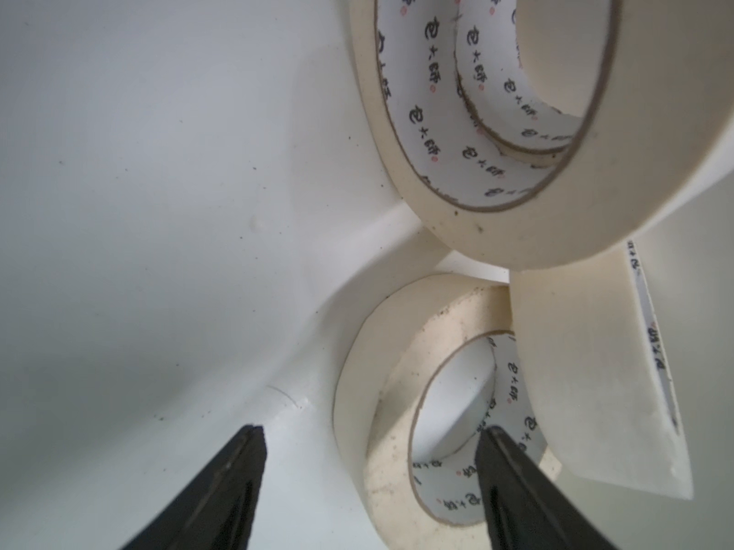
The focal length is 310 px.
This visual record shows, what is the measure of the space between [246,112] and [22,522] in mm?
145

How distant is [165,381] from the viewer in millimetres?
114

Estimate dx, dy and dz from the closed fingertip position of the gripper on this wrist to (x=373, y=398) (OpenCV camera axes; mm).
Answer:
(-1, -8, 11)

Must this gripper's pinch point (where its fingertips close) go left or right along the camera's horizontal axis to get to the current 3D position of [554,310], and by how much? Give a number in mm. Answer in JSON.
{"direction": "right", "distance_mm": 58}

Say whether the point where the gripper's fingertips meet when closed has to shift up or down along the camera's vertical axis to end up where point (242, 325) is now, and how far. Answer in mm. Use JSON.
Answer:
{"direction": "up", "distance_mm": 30}

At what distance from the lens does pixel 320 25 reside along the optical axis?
119mm

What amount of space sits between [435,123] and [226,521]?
0.428ft

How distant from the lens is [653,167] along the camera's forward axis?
5.2cm

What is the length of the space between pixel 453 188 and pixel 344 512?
14.5cm

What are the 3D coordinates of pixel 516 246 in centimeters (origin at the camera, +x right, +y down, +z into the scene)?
(4.2, -0.8, 8.5)

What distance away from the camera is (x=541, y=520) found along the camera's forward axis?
0.069 meters

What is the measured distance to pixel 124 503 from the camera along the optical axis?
0.113m

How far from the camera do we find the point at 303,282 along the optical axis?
12.8 centimetres

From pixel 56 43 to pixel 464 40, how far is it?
0.135 m

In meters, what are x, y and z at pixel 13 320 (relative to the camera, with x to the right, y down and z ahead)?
(-0.106, 0.013, 0.097)

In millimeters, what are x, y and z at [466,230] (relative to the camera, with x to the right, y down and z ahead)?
(33, -14, 102)

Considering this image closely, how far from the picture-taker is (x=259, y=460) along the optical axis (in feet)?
0.293

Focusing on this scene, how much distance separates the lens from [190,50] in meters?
0.104

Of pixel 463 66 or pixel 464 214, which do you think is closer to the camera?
pixel 464 214

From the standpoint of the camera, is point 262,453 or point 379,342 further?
point 379,342

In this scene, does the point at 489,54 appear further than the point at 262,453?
Yes

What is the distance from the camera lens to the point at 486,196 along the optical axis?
3.73 inches

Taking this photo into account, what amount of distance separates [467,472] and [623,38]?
16.9 cm

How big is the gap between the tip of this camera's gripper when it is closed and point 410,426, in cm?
2.0

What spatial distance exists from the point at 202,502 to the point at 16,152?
10.6cm
